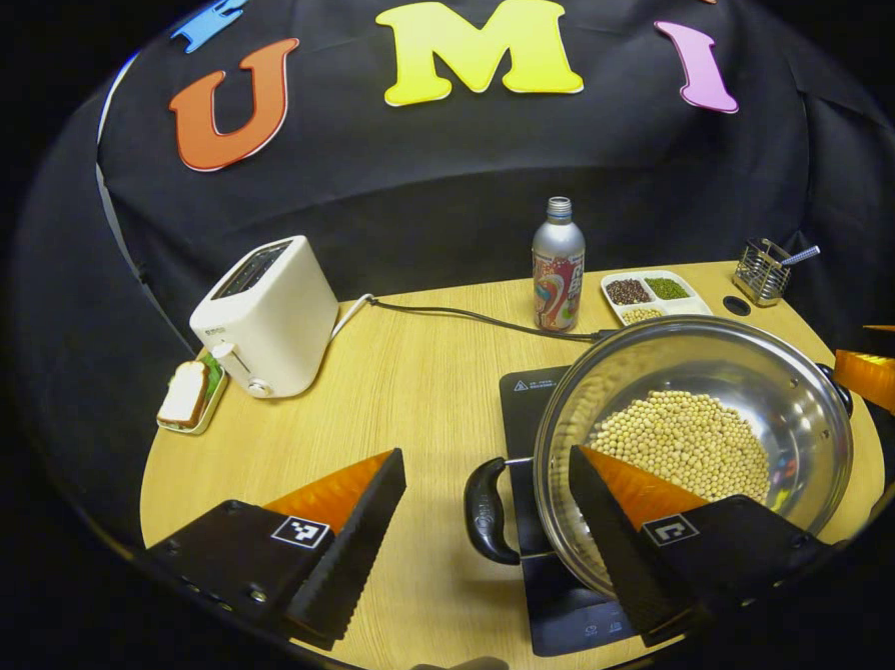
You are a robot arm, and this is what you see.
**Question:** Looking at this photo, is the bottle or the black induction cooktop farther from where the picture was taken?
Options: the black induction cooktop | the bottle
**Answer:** the bottle

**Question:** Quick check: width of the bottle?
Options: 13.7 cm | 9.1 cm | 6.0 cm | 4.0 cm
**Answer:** 6.0 cm

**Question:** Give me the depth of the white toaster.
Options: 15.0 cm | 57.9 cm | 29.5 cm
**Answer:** 29.5 cm

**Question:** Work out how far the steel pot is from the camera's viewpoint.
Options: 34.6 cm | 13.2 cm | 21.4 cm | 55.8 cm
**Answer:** 21.4 cm

